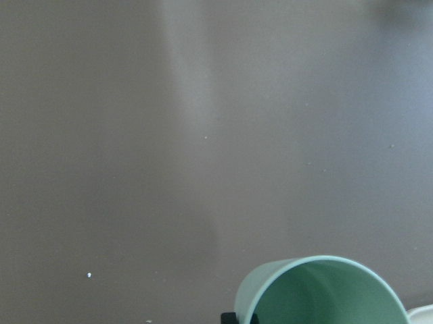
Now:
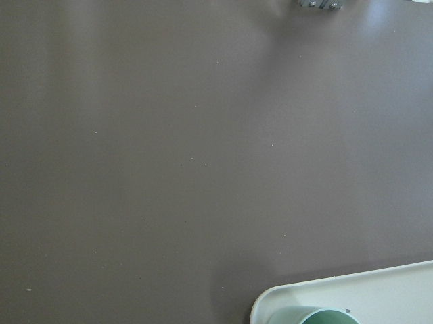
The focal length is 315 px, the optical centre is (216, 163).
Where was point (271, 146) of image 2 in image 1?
[393, 145]
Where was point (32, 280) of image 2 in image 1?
[158, 308]
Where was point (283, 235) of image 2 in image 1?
[419, 245]
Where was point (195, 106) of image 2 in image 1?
[308, 103]
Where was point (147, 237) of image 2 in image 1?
[275, 253]
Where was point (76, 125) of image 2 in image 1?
[184, 129]
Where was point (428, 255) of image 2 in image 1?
out of view
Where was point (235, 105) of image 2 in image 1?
[350, 100]
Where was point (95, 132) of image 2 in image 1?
[206, 136]
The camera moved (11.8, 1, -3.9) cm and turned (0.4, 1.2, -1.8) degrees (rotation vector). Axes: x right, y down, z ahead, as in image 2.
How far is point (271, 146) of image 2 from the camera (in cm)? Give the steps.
In image 1: (393, 145)
Lens distortion: small
Without the rotation = (393, 145) rotated by (-0.4, -1.2, 1.8) degrees = (385, 153)
Disparity in x = 385 − 271 = 114 px
Pixels from centre = 385 − 216 = 169 px
Depth = (focal length × move right − pixels from centre × move ahead) / disparity = (315 × 11.8 − 169 × (-3.9)) / 114 = (3717 − (-659.1)) / 114 = 4376.1 / 114 = 38.4 cm
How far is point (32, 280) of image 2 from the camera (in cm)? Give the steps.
In image 1: (158, 308)
Lens distortion: small
Without the rotation = (158, 308) rotated by (-0.4, -1.2, 1.8) degrees = (146, 309)
Disparity in x = 146 − 32 = 114 px
Pixels from centre = 146 − 216 = -70 px
Depth = (focal length × move right − pixels from centre × move ahead) / disparity = (315 × 11.8 − (-70) × (-3.9)) / 114 = (3717 − 273) / 114 = 3444 / 114 = 30.2 cm
